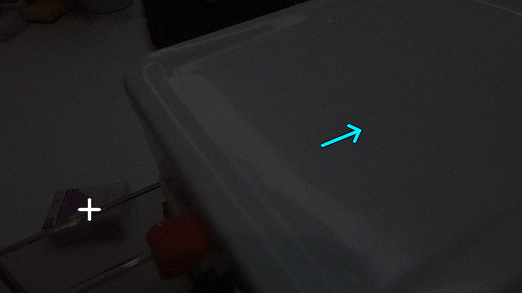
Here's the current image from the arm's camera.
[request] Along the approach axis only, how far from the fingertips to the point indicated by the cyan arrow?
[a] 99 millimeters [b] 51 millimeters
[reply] [b]
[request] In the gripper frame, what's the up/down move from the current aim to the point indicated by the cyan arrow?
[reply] Up: 16 millimeters
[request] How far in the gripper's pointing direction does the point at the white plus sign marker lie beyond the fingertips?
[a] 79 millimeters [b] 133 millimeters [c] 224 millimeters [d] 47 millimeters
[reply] [c]
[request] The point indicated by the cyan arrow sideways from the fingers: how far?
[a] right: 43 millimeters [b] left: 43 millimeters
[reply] [a]
